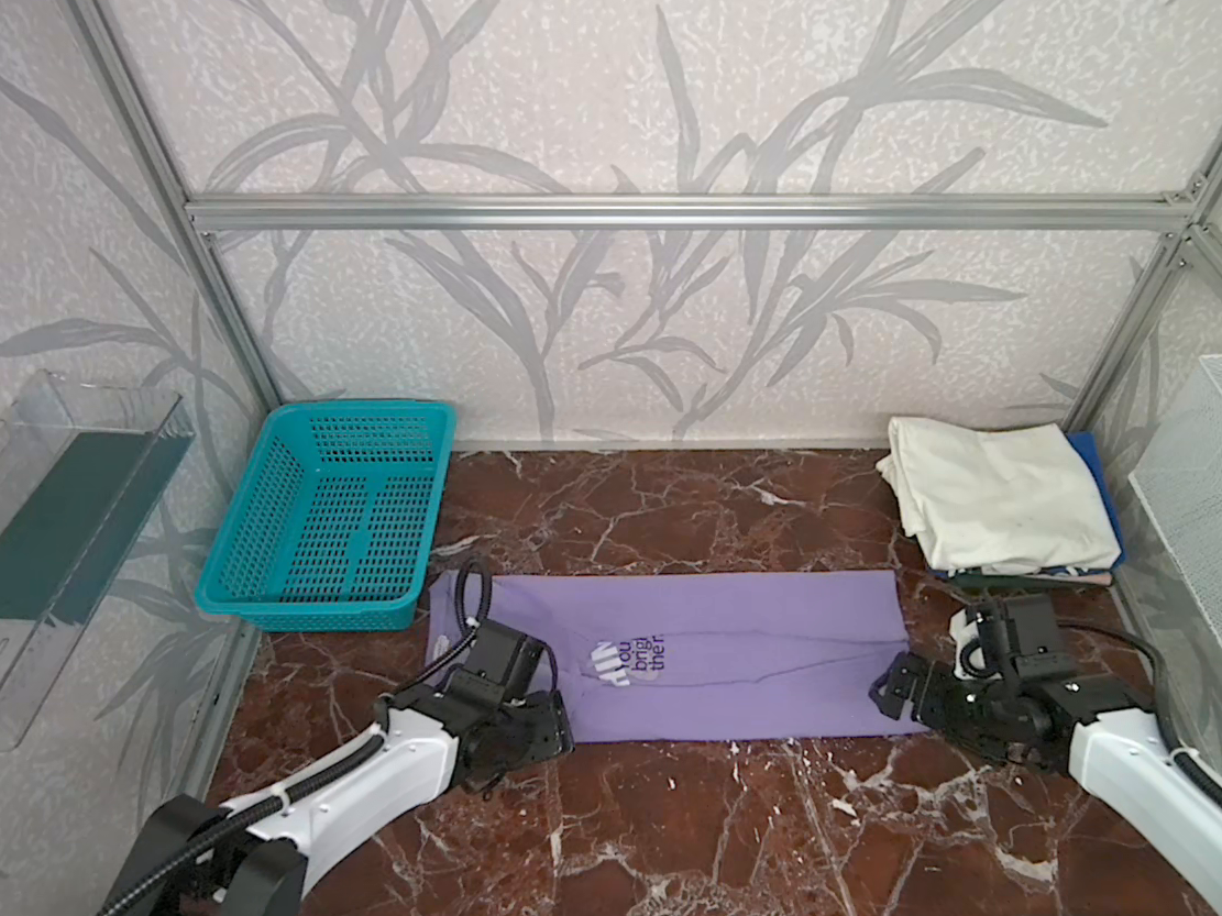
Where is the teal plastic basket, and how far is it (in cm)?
(334, 525), 114.3 cm
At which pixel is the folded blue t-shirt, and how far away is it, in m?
(1087, 443), 1.203 m
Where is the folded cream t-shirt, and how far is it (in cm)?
(1019, 498), 106.1 cm
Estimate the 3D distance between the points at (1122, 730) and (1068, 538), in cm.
48.6
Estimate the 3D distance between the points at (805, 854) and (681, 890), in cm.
13.7
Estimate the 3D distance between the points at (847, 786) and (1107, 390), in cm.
70.4
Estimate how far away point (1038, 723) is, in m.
0.620
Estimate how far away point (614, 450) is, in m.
1.252
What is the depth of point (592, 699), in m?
0.936
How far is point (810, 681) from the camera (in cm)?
98.8
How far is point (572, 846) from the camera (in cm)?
86.4
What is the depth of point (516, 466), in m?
1.223
